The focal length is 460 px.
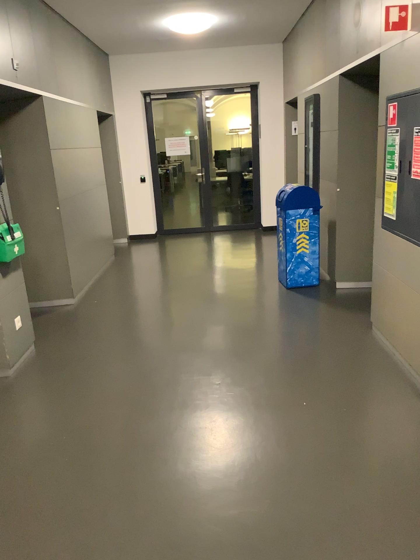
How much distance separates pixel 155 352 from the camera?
143 inches

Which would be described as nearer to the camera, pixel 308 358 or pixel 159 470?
pixel 159 470

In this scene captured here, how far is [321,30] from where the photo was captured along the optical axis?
475 cm

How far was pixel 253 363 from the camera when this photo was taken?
11.0 feet

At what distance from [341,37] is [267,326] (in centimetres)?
261

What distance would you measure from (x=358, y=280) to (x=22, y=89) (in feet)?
11.8

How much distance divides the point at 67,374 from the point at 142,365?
0.54 meters

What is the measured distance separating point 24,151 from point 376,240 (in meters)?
3.32

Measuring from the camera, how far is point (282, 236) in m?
4.91

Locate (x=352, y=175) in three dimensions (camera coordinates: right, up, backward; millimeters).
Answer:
(1393, 962, -4520)

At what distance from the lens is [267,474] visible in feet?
7.31

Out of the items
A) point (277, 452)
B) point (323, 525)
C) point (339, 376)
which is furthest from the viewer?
point (339, 376)

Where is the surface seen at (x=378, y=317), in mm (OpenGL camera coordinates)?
(1345, -344, -3689)

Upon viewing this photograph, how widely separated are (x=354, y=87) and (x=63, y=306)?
359cm

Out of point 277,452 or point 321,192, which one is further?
point 321,192

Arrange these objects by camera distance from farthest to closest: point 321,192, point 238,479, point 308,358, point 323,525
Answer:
point 321,192 > point 308,358 > point 238,479 > point 323,525

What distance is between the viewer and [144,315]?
4422 millimetres

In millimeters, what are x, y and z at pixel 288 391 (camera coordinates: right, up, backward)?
(505, -746, -2943)

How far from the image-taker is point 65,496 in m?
2.17

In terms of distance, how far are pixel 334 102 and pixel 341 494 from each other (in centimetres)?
354

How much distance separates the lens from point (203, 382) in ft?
10.3

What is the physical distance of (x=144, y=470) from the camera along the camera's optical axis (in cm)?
231

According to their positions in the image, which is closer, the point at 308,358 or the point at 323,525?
the point at 323,525
